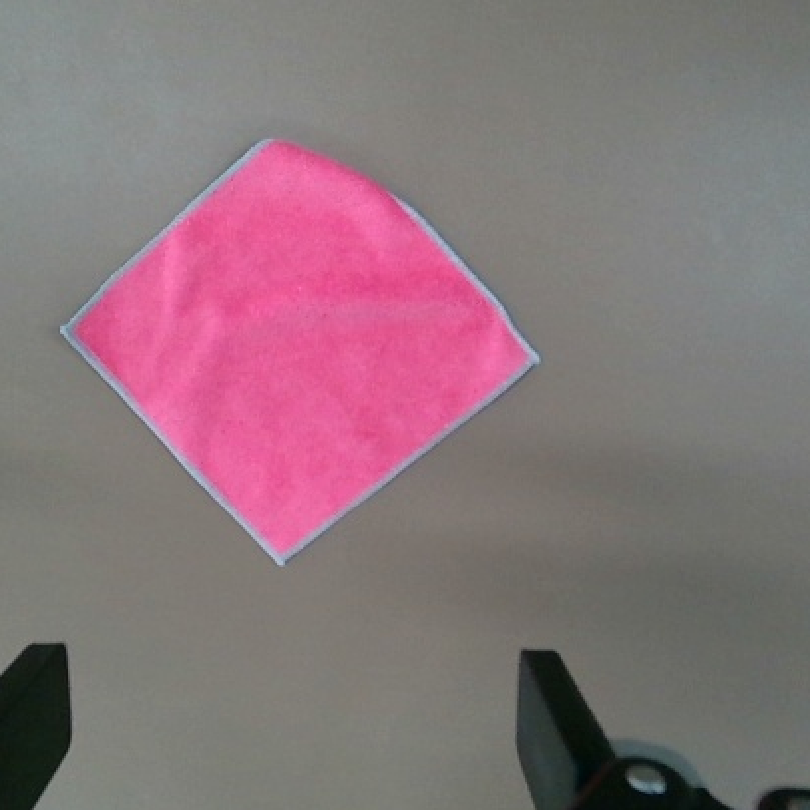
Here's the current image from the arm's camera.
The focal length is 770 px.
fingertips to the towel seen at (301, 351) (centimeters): 38.2
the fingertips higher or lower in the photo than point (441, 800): higher
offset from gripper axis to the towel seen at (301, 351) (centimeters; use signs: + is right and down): [-2.0, -4.0]
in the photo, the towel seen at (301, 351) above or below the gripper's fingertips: above
